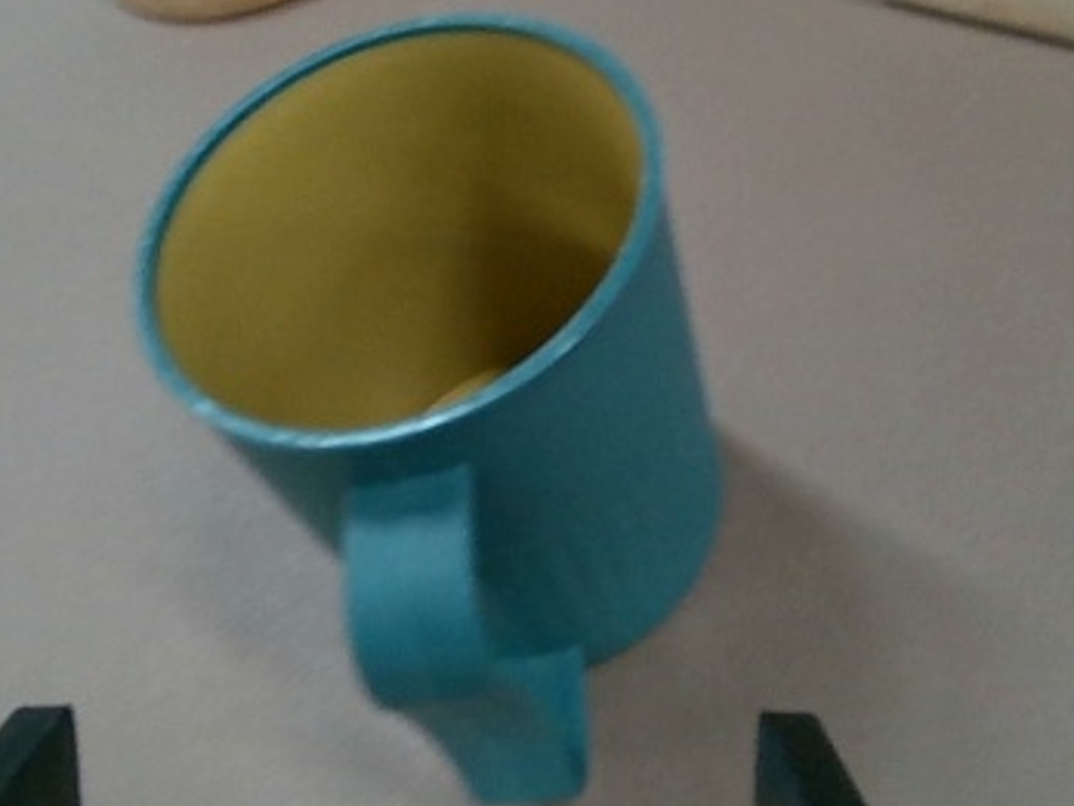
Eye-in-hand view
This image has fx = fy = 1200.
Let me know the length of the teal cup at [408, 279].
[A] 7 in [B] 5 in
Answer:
B
